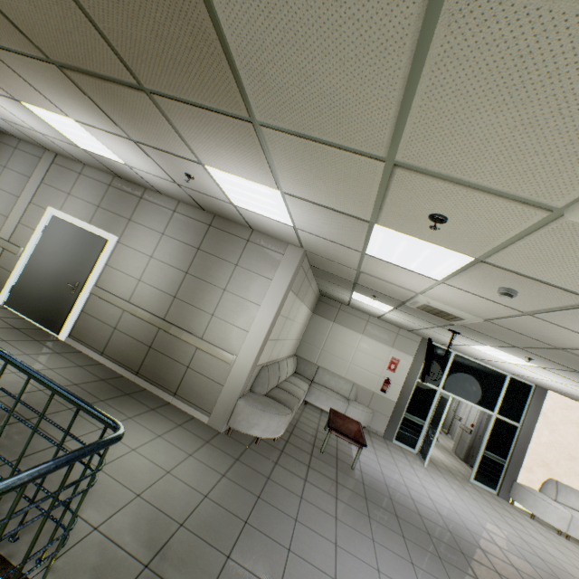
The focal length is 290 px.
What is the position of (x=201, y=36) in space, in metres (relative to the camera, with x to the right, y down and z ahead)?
(-0.47, -1.36, 1.56)

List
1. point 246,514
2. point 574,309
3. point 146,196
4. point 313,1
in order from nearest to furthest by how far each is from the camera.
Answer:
point 313,1, point 574,309, point 246,514, point 146,196

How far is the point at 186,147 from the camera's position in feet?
9.85

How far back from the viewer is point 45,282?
573 centimetres

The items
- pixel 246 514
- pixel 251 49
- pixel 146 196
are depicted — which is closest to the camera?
pixel 251 49

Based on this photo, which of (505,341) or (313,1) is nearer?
(313,1)

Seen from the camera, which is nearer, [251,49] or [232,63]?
[251,49]

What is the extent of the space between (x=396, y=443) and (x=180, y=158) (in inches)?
368

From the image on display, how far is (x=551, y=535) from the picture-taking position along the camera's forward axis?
6832 millimetres

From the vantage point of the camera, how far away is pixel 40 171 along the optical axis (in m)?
6.24

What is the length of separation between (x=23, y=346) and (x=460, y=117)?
20.2 ft

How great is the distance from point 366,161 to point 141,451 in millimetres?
3825

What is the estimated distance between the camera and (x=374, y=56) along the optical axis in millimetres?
1255

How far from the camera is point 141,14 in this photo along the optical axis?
1590mm

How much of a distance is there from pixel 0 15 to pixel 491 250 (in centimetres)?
422

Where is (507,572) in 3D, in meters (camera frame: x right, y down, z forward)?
(3.25, 4.22, 4.32)

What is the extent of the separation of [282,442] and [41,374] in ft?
13.8

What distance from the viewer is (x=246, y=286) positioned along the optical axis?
5055 millimetres

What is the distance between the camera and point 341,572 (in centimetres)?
292

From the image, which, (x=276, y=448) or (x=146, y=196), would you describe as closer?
(x=276, y=448)

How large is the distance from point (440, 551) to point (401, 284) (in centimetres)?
381

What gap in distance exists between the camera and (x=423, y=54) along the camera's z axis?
1176mm

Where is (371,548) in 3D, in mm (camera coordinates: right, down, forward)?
(985, 3118, 3482)
